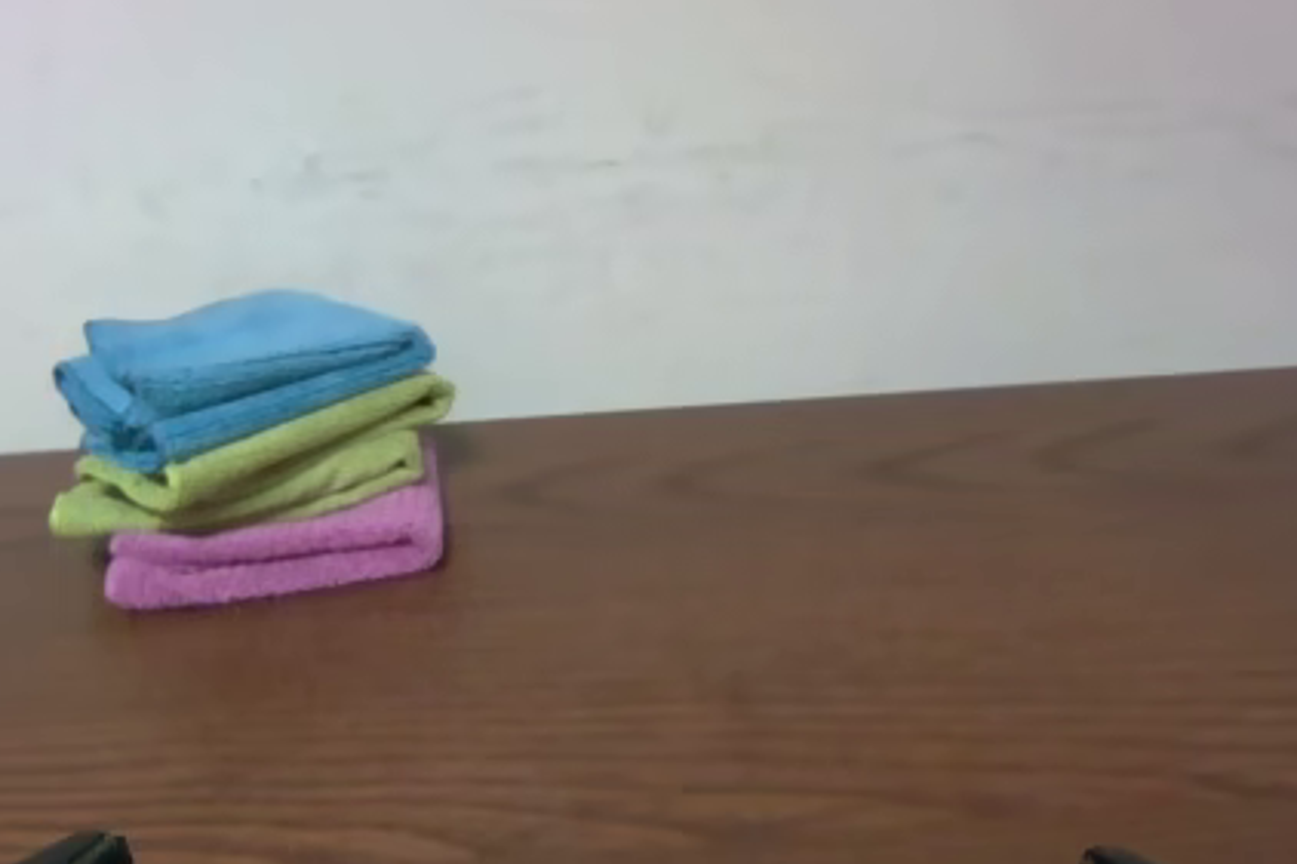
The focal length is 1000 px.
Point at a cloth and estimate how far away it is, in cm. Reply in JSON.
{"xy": [192, 379], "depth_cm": 42.9}
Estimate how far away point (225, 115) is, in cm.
59.0
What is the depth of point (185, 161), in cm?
60.1
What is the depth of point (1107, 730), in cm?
35.4
